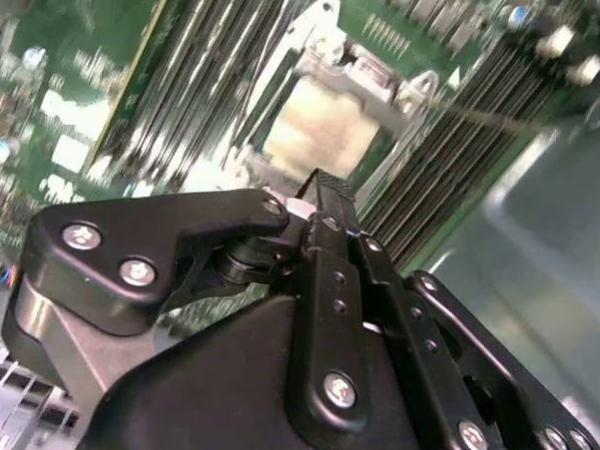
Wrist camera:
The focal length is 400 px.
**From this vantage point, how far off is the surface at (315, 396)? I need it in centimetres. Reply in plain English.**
The depth of the surface at (315, 396) is 6.2 cm.

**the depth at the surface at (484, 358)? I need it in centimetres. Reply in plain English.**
In camera coordinates, the surface at (484, 358) has a depth of 10.4 cm.

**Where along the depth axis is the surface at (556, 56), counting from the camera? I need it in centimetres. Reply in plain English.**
The z-distance from the camera to the surface at (556, 56) is 16.4 cm.

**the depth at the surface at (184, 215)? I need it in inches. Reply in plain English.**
The surface at (184, 215) is at a depth of 3.6 in.

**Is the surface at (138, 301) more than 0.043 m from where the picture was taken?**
yes

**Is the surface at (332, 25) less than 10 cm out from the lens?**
no

